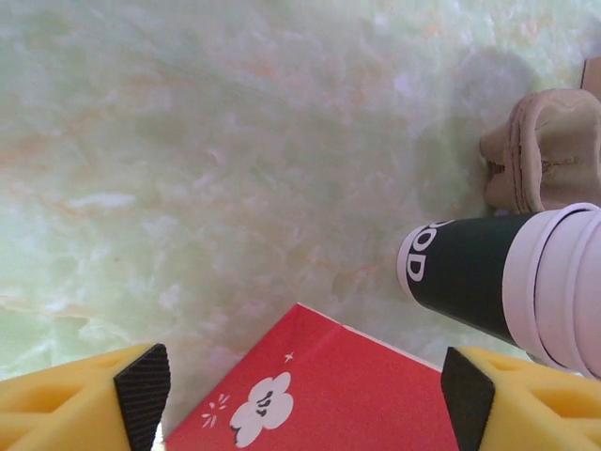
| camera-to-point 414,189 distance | 282mm |
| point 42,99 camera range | 178mm |
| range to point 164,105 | 202mm |
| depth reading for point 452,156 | 299mm |
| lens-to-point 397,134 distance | 274mm |
